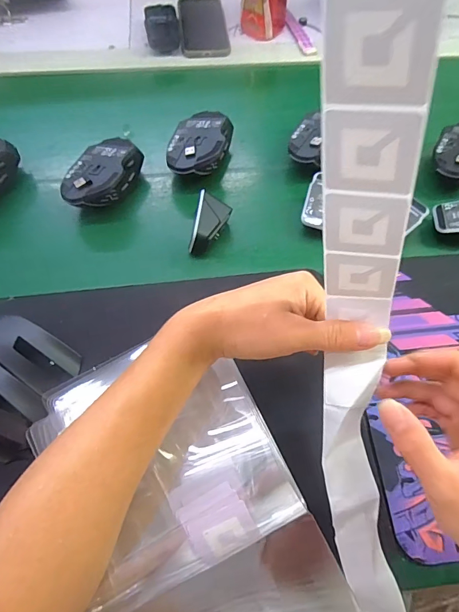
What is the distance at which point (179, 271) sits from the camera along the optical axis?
0.447m

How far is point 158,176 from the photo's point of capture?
0.519 m

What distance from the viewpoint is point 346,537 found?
31.8cm

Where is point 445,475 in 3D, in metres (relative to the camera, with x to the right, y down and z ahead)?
(0.132, 0.104, 0.237)

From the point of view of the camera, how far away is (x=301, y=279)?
272mm

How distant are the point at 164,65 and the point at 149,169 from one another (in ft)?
0.723

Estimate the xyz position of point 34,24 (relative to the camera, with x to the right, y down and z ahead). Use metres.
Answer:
(-0.325, -0.469, 0.646)

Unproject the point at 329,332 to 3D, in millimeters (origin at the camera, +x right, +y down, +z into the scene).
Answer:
(67, 17, 258)

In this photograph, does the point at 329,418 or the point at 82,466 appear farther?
the point at 329,418

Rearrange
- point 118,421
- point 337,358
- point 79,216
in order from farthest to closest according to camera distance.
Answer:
point 79,216 → point 337,358 → point 118,421

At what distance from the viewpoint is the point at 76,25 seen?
0.654 meters

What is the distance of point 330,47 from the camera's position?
151 millimetres

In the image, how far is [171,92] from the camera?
59.6cm

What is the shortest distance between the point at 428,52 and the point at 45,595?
0.986 feet

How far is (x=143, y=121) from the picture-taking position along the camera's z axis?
56.3 centimetres

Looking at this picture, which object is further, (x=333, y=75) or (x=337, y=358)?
(x=337, y=358)

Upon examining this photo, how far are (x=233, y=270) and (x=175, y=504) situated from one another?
10.45 inches

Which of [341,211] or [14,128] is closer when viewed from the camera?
[341,211]

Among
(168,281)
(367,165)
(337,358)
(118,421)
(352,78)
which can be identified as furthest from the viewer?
(168,281)

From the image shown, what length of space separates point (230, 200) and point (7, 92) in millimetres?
370

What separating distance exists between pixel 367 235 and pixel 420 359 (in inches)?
4.66

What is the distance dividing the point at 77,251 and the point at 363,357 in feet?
1.145

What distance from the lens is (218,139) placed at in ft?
1.592
